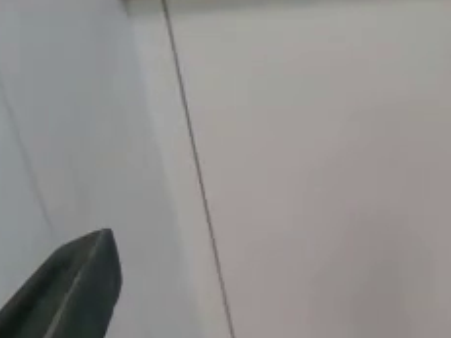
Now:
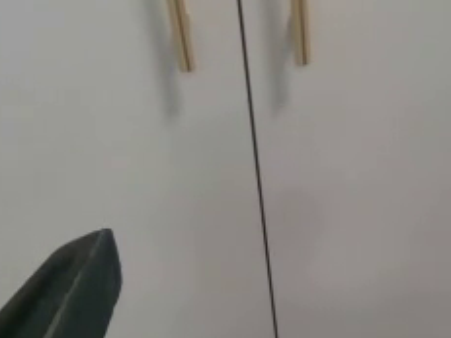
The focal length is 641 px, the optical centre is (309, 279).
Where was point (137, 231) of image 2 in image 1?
out of view
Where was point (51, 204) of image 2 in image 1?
[431, 286]
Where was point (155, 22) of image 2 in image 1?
out of view
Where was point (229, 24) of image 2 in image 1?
out of view
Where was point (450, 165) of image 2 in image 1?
out of view
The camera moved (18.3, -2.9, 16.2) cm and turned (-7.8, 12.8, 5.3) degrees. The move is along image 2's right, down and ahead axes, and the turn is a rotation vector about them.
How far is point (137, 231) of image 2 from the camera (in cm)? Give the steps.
Same point in image 1: out of view, so can't triangulate
Depth ≈ 55.0 cm
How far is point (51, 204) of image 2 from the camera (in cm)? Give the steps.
Same point in image 1: (431, 286)
Lens distortion: small
With the camera's turn undone = (431, 286) rotated by (7.8, -12.8, -5.3) degrees = (283, 194)
Shift in x = 283 - 51 = 232 px
Pixels from centre = 283 - 309 = -26 px
Depth = (focal length * move right - pixels from centre * move ahead) / shift = (641 * 18.3 - (-26) * 16.2) / 232 = (11730.3 - (-421.2)) / 232 = 12151.5 / 232 = 52.4 cm
